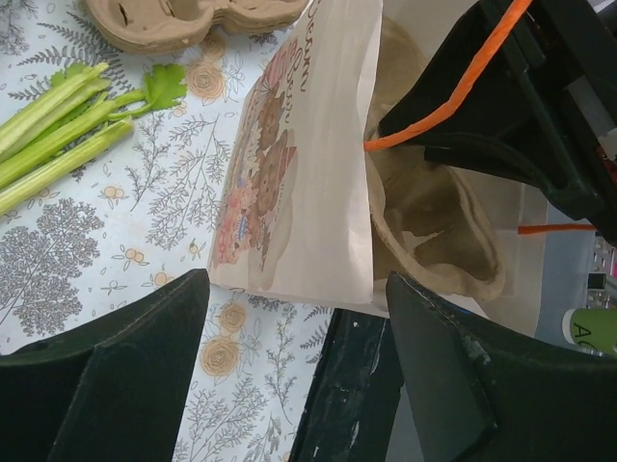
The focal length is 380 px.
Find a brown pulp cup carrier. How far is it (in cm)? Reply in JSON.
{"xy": [180, 29], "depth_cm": 32.8}
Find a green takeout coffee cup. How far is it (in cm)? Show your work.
Position in the image: (588, 327)
Opposite edges: (589, 309), (589, 347)
Apparent size = 347 - 309 = 38 px
Actual size ≈ 6.3 cm
Distance = focal length · actual size / apparent size = 380 · 6.3 / 38 = 63.0 cm
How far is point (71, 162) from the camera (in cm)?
32.2
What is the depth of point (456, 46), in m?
0.17
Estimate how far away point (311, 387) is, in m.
0.43
